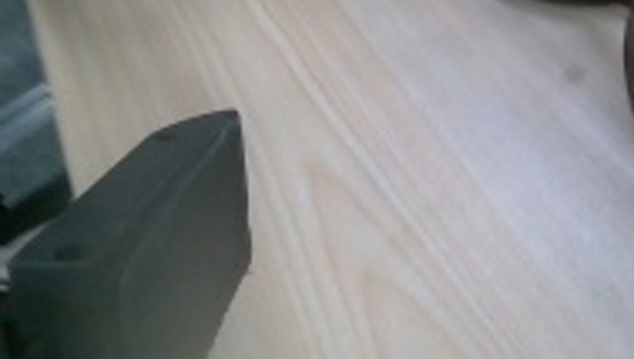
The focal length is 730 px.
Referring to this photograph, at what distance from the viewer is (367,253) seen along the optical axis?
0.663 feet

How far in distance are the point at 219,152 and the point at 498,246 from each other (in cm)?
10.9

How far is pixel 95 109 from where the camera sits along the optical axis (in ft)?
0.924

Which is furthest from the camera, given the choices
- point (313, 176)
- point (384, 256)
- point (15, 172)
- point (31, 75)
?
point (31, 75)

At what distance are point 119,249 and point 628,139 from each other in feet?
0.496

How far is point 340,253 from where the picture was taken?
206 millimetres

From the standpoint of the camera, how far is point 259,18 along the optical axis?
27.2 cm

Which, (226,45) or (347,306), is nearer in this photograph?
(347,306)

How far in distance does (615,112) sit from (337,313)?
92 mm

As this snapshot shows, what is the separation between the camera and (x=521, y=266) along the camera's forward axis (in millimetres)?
180

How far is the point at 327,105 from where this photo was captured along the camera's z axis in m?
0.235

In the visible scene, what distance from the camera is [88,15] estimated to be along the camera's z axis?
1.038 ft

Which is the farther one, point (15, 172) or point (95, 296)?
point (15, 172)

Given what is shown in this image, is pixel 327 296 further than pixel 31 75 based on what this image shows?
No

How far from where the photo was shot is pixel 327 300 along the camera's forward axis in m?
0.200

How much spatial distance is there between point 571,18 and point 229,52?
12.2 cm

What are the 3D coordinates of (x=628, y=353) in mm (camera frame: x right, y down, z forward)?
(70, 40, 159)

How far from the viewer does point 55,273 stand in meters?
0.069

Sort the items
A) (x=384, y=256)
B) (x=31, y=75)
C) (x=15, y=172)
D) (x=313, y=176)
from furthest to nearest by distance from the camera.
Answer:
1. (x=31, y=75)
2. (x=15, y=172)
3. (x=313, y=176)
4. (x=384, y=256)

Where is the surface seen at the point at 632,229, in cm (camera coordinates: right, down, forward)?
(7.8, 1.3, 17.2)

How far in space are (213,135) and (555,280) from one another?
4.33 inches

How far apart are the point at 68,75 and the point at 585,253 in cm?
21.1

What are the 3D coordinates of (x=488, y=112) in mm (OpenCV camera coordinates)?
(50, -19, 208)
